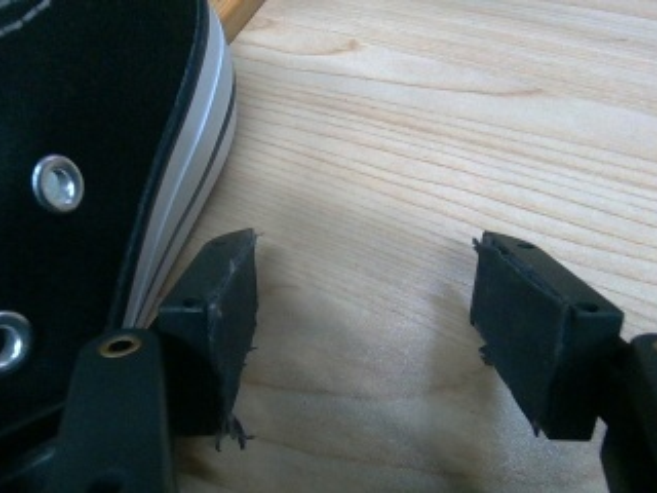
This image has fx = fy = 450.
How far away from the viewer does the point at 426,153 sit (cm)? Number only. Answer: 13.6
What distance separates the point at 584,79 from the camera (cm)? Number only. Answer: 15.3
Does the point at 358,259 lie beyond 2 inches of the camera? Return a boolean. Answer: true
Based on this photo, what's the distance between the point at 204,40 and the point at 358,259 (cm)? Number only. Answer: 6.3
